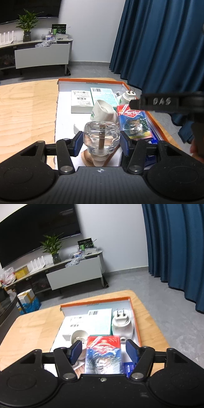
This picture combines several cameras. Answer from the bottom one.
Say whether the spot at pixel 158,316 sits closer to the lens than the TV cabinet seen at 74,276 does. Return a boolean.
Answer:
True
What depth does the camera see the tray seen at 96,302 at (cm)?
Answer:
Approximately 35.3 cm
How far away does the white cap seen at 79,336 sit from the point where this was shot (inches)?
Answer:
Approximately 9.4 in
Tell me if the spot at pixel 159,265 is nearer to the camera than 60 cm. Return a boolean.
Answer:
False
